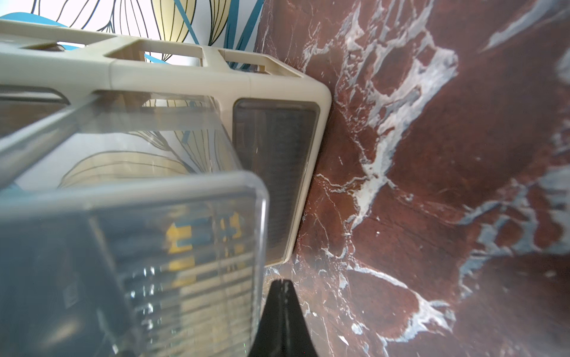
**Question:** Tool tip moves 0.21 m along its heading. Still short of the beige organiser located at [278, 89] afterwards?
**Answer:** No.

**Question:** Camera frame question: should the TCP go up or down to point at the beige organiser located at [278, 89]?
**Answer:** up

